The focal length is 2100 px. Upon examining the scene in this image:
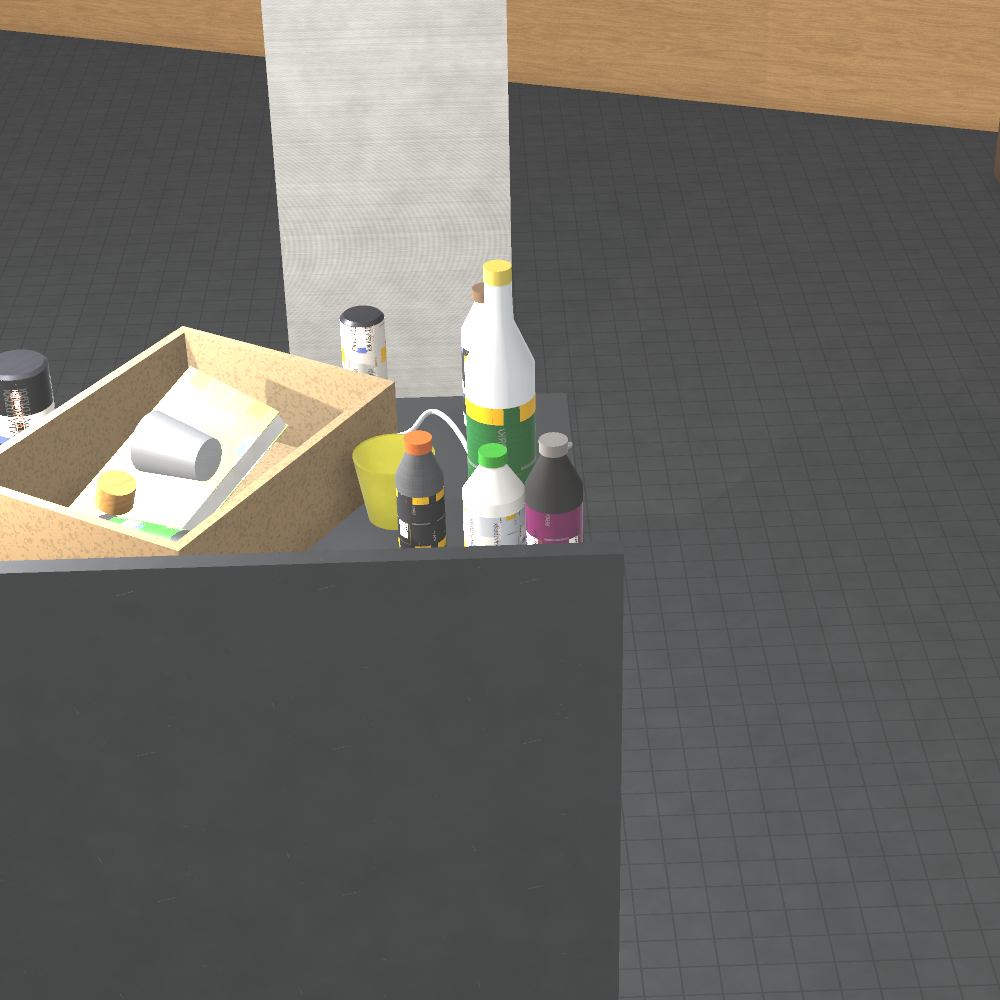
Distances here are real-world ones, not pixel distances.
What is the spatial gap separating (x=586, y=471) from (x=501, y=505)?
5.461ft

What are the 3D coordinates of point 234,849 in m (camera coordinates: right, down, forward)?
(-0.252, 0.332, 1.997)

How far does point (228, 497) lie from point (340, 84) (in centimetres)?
160.1

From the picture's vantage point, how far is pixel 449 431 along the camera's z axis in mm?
2518

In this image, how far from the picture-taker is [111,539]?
2.12 metres

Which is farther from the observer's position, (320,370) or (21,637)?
(320,370)

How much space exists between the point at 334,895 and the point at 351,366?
0.72m

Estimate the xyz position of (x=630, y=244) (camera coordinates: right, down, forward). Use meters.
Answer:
(0.289, -0.567, 4.660)

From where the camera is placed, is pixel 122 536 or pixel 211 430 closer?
pixel 122 536

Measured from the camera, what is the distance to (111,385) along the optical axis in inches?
94.24

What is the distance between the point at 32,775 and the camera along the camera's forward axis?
1944mm

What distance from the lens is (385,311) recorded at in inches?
155.42

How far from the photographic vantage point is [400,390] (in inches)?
158.91

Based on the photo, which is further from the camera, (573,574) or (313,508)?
(313,508)

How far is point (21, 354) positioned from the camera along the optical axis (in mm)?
2473

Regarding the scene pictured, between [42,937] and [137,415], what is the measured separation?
2.172 ft

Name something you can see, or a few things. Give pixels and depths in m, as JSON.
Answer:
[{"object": "can", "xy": [23, 391], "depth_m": 2.436}]

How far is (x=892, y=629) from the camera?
3380 mm
